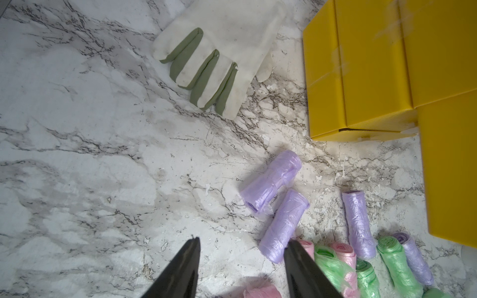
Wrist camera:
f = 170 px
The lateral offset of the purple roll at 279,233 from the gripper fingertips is 5.4 cm to the right.
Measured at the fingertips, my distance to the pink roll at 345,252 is 26.2 cm.
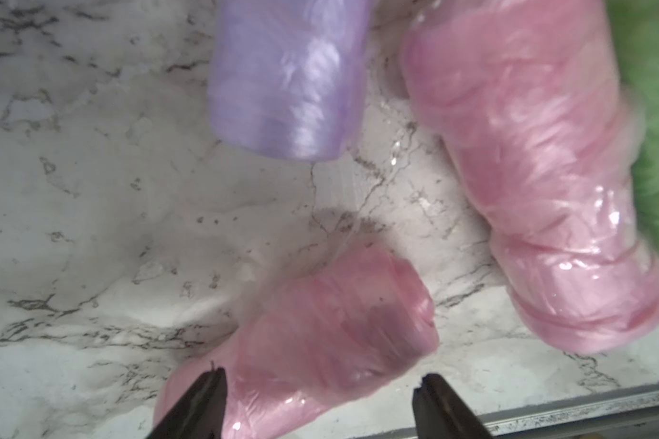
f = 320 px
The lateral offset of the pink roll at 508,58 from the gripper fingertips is 3.9 cm to the right.
